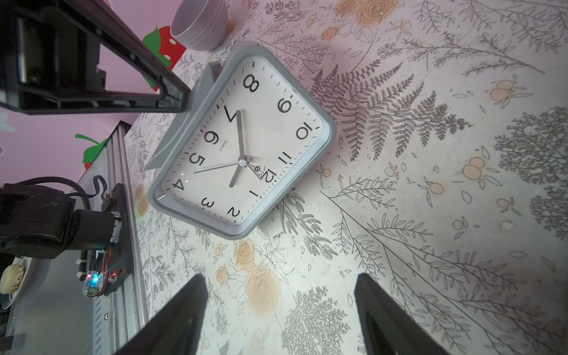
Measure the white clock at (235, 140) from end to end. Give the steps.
Real span ≈ 13.8 cm
Endpoints: (167, 214), (294, 78)
Apparent span = sqrt((294 - 167)^2 + (214 - 78)^2) = 186 px
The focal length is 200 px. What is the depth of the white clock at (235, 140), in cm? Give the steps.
Depth = focal length * real span / apparent span = 200 * 13.8 / 186 = 14.8 cm
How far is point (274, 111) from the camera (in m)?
0.146
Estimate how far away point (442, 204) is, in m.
0.148
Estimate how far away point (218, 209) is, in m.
0.178
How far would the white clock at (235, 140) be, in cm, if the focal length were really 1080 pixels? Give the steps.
Depth = focal length * real span / apparent span = 1080 * 13.8 / 186 = 80.1 cm
